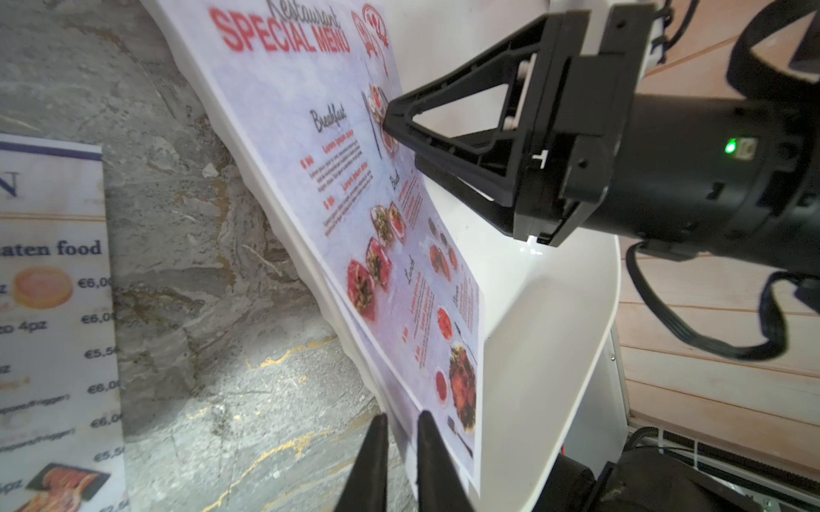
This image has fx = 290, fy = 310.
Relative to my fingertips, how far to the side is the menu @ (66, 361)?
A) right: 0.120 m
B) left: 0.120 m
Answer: B
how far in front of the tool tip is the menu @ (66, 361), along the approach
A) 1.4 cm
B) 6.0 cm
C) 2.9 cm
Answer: A
